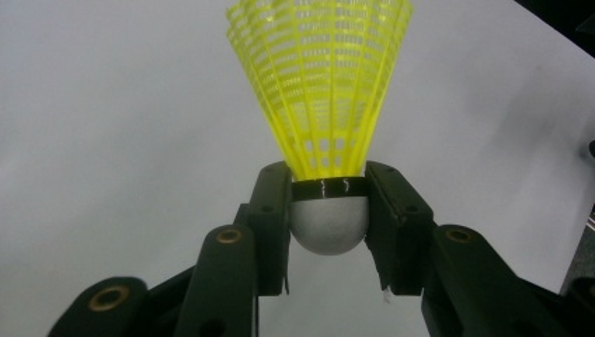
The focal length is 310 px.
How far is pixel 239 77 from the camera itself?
0.824 ft

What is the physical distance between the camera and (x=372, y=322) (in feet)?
0.652

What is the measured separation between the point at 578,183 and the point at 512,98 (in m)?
0.100

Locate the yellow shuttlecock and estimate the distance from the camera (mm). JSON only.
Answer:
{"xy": [323, 90], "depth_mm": 77}

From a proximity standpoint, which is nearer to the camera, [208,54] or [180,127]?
[180,127]

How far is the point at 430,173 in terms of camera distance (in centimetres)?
25.5

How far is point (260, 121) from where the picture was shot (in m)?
0.239

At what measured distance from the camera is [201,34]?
10.24 inches

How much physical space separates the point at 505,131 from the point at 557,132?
6.4cm

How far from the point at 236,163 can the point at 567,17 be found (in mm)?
476

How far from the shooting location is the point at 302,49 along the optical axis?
0.075 meters

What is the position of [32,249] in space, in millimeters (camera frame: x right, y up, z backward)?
(-153, -46, -174)

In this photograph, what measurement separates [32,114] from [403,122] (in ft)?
0.919

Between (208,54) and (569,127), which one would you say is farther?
(569,127)

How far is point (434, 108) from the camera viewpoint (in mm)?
284

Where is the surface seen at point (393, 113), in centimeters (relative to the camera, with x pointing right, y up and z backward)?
(8.5, 5.0, -27.2)

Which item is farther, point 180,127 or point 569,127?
point 569,127

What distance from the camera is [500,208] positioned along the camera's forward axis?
0.256 metres
